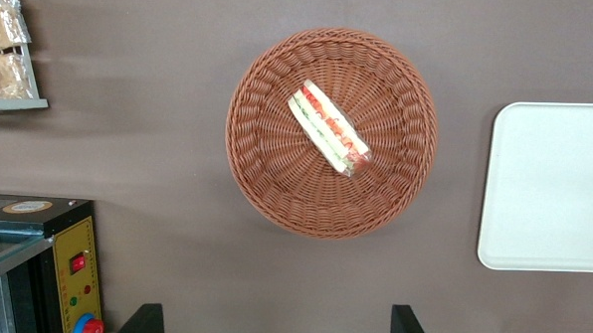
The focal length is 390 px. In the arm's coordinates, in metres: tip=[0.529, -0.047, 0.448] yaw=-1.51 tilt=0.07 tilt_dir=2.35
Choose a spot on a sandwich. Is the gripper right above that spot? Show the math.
Sandwich: at (329, 129)
Where the gripper would land: (314, 161)
Gap right in the picture ≈ 0.023 m
Gap up in the picture ≈ 0.054 m
Picture right, in the arm's axes = (cos(yaw), sin(yaw)) = (cos(-1.51), sin(-1.51)) = (0.061, -0.998)
Picture up, in the arm's axes = (-sin(yaw), cos(yaw)) = (0.998, 0.061)
Move = gap right * picture right + gap up * picture up = 0.023 * (0.061, -0.998) + 0.054 * (0.998, 0.061) = (0.055, -0.020) m
Goal = tip + move = (0.529, -0.047) + (0.055, -0.020) = (0.584, -0.067) m
Distance to move = sqrt(0.055^2 + (-0.020)^2) = 0.059 m
Lined up (within 0.02 m)? 0.059 >= 0.02, so no
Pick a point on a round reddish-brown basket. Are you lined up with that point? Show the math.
Round reddish-brown basket: at (267, 161)
Where the gripper would land: (314, 161)
Gap right in the picture ≈ -0.072 m
Gap up in the picture ≈ 0.000 m
Picture right, in the arm's axes = (cos(yaw), sin(yaw)) = (cos(-1.51), sin(-1.51)) = (0.061, -0.998)
Picture up, in the arm's axes = (-sin(yaw), cos(yaw)) = (0.998, 0.061)
Move = gap right * picture right + gap up * picture up = -0.072 * (0.061, -0.998) + 0.000 * (0.998, 0.061) = (-0.004, 0.072) m
Goal = tip + move = (0.529, -0.047) + (-0.004, 0.072) = (0.525, 0.025) m
Distance to move = sqrt((-0.004)^2 + 0.072^2) = 0.072 m
Lined up (within 0.02 m)? 0.072 >= 0.02, so no
